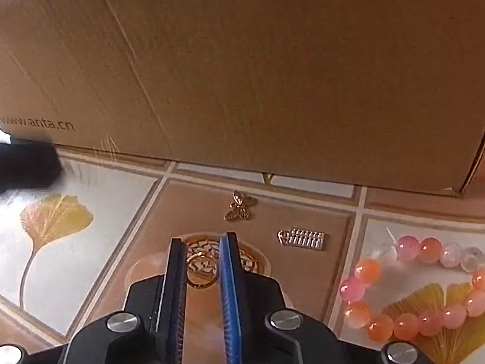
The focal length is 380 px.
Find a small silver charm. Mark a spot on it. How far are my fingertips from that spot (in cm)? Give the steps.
Where the fingertips would meet: pixel (202, 260), depth ≈ 12.9 cm
Small silver charm: pixel (302, 238), depth ≈ 15.1 cm
Forward = object depth - fingertip depth = 15.1 - 12.9 = 2.2 cm
Right of the fingertips ≈ 4.1 cm
Down from the fingertips ≈ -0.2 cm
Distance = √(forward² + right² + down²) = √(2.2² + 4.1² + (-0.2)²) = 4.7 cm
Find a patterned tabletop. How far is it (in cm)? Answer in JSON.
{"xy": [420, 206], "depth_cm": 14.2}
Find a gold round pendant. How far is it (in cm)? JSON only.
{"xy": [201, 265], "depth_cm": 15.6}
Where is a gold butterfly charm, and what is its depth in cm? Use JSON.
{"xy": [239, 206], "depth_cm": 17.1}
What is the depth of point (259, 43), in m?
0.120
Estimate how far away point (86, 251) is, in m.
0.176
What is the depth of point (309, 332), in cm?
7.4
